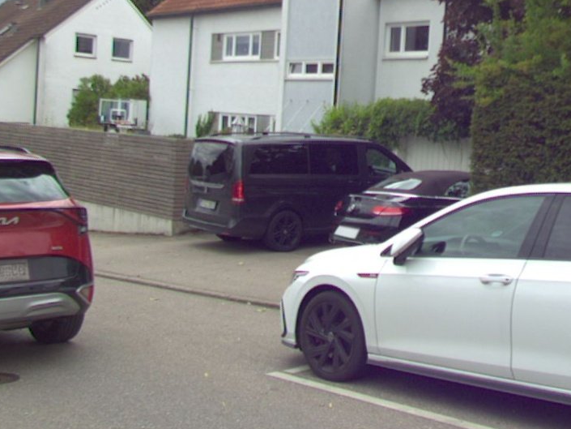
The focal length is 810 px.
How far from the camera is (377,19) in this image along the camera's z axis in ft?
73.7

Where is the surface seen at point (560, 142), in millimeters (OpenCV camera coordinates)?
(3117, -780, 8810)

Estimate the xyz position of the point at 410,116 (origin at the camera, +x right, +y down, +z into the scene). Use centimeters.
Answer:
(265, -203, 1690)

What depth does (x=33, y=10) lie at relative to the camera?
45040mm

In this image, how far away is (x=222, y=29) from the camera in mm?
28820

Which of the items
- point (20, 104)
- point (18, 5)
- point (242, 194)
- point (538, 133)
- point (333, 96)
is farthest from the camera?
point (18, 5)

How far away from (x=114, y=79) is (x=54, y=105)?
3.23 metres

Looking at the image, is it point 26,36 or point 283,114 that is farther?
point 26,36

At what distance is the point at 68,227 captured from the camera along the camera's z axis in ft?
17.1

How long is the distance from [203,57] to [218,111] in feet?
7.42

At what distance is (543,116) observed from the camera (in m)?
8.96

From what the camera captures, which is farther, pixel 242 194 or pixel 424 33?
pixel 424 33

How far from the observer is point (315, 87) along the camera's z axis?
22.8 meters

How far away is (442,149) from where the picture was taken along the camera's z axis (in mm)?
16806

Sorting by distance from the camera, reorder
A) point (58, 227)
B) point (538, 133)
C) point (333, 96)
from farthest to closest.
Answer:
point (333, 96) > point (538, 133) > point (58, 227)

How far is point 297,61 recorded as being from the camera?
23465 mm

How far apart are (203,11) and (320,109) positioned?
8.72 m

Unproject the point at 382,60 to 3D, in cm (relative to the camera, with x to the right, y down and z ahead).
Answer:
(274, -420, 2232)

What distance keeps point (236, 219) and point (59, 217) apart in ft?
25.3

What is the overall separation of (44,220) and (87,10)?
121ft

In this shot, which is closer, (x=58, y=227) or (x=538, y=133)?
(x=58, y=227)

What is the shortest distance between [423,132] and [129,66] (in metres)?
27.5

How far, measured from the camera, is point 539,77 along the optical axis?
9.10 meters
